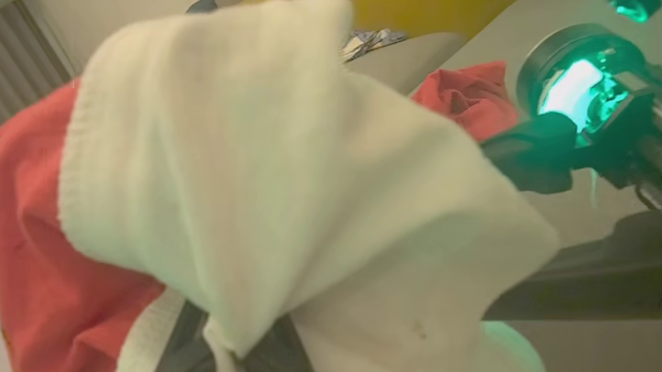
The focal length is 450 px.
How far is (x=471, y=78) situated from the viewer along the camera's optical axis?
22.55 inches

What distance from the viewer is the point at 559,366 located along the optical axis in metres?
0.444

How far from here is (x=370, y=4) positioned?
150.9 cm

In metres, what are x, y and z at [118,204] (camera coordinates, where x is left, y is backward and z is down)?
(0.041, -0.082, 0.003)

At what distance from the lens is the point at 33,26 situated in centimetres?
326.3

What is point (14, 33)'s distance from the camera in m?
3.156

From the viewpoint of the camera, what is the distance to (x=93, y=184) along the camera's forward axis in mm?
81

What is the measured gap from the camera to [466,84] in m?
0.570

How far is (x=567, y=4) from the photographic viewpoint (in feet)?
3.242

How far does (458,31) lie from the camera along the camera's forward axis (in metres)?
1.395
